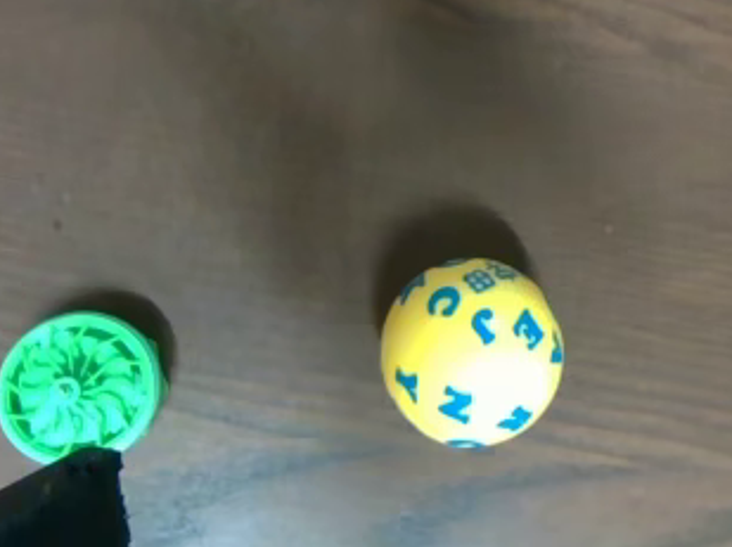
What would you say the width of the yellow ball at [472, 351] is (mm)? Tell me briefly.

The real width of the yellow ball at [472, 351] is roughly 60 millimeters.

